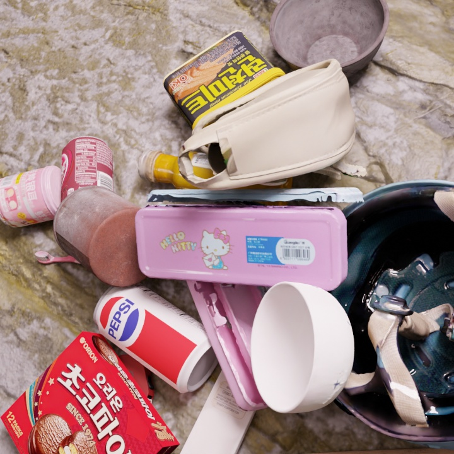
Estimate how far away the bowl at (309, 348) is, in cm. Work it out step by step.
Edges: (302, 283), (302, 412)
True size ≈ 10.7 cm
Size in pixels = 412 − 283 = 129 px
Focal length ≈ 580 px
Depth = focal length × true size / size in pixels = 580 × 10.7 / 129 = 48.1 cm
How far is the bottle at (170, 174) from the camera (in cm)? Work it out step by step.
Edges: (138, 160), (289, 187)
True size ≈ 18.5 cm
Size in pixels = √((289 − 138)² + (187 − 160)²) = 153 px
Depth = focal length × true size / size in pixels = 580 × 18.5 / 153 = 70.1 cm
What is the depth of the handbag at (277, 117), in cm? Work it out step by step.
Edges: (179, 163), (352, 105)
True size ≈ 18.9 cm
Size in pixels = √((352 − 179)² + (163 − 105)²) = 182 px
Depth = focal length × true size / size in pixels = 580 × 18.9 / 182 = 60.2 cm
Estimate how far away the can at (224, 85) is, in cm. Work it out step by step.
Edges: (174, 104), (259, 52)
True size ≈ 12.6 cm
Size in pixels = √((259 − 174)² + (104 − 52)²) = 100 px
Depth = focal length × true size / size in pixels = 580 × 12.6 / 100 = 73.1 cm
